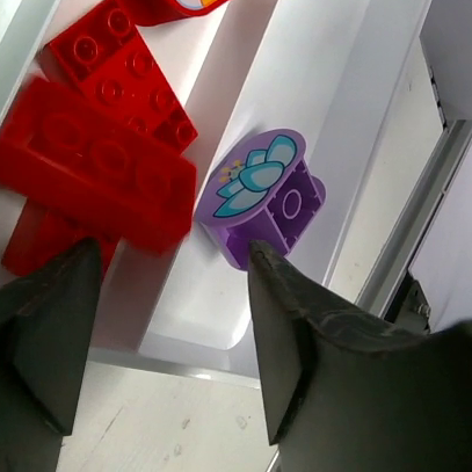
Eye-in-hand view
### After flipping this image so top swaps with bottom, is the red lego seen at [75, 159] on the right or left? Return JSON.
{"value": "left"}

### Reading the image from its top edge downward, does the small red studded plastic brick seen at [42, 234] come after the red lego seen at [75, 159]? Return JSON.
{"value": "yes"}

